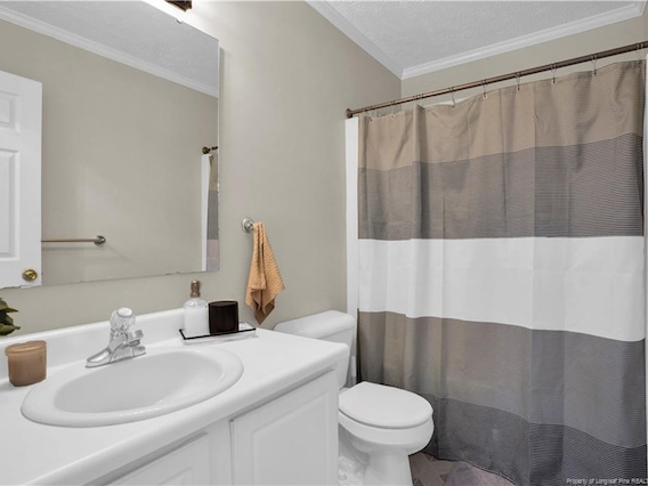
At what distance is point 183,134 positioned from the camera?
135 centimetres

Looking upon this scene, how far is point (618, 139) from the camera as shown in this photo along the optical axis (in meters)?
1.49

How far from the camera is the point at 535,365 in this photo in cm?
166

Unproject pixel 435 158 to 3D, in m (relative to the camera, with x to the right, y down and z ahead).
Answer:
(0.56, -0.43, 1.91)

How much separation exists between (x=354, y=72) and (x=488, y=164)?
1013 millimetres

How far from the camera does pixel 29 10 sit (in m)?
1.01

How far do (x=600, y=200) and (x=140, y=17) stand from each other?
1.84 m

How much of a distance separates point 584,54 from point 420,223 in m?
1.48

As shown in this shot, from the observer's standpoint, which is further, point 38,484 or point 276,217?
point 276,217

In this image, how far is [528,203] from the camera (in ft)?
5.50

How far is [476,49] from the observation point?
250cm

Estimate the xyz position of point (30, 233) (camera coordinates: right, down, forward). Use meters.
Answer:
(-0.78, -0.03, 1.00)

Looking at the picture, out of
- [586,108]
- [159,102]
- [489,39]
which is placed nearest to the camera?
[159,102]

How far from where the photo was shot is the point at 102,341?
1.11 m

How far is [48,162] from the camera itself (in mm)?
1023

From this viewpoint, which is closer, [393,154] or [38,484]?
[38,484]

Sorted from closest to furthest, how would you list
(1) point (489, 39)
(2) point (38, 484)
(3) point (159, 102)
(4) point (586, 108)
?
(2) point (38, 484)
(3) point (159, 102)
(4) point (586, 108)
(1) point (489, 39)

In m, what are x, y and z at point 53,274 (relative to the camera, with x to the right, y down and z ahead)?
(-0.75, 0.09, 1.04)

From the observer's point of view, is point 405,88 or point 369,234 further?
point 405,88

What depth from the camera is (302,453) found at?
101cm

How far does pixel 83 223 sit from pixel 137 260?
0.65 ft

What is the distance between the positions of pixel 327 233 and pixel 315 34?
104 centimetres

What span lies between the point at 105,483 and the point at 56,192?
2.54 feet
